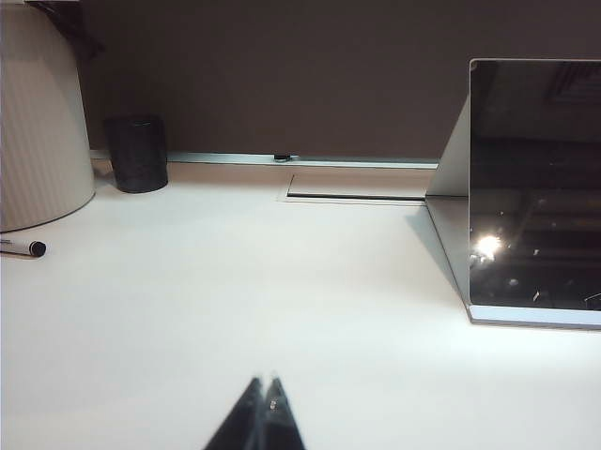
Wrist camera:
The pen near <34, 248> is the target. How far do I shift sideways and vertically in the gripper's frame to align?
left by 28.2 cm, down by 5.2 cm

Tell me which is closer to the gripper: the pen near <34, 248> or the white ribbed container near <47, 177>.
pen

